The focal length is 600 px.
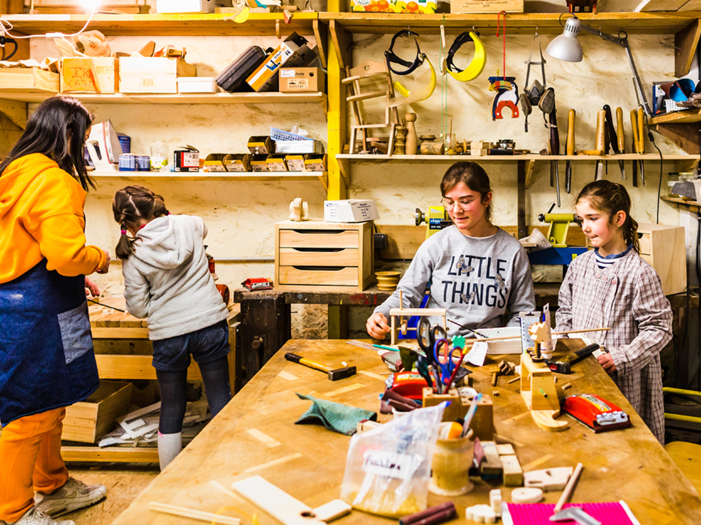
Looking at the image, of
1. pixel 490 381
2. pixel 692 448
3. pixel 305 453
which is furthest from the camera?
pixel 692 448

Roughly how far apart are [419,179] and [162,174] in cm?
149

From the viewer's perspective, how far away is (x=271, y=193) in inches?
149

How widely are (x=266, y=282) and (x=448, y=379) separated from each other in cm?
208

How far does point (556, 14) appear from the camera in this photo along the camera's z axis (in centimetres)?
323

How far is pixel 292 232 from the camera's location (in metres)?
3.09

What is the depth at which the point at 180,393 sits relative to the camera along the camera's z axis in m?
2.80

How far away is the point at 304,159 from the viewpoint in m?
3.39

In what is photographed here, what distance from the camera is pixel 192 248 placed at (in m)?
2.71

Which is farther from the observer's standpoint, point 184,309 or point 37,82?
point 37,82

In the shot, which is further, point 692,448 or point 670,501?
point 692,448

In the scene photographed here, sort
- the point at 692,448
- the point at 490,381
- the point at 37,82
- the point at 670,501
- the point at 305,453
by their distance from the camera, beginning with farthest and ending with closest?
1. the point at 37,82
2. the point at 692,448
3. the point at 490,381
4. the point at 305,453
5. the point at 670,501

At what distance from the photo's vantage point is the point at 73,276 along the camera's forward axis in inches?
97.9

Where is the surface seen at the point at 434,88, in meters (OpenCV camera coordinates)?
(0.48, -1.00, 3.44)

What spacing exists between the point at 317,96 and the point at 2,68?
1682mm

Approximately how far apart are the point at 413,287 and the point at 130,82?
2.05 metres

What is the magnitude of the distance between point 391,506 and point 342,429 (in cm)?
33

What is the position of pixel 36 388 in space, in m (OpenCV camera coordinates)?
(-1.21, 0.49, 2.40)

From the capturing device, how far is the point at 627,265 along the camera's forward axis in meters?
2.16

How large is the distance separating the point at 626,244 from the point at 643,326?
348mm

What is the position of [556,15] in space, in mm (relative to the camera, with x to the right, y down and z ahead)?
(1112, -1337, 3199)

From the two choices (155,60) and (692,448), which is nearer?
(692,448)

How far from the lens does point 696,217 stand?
3277 millimetres
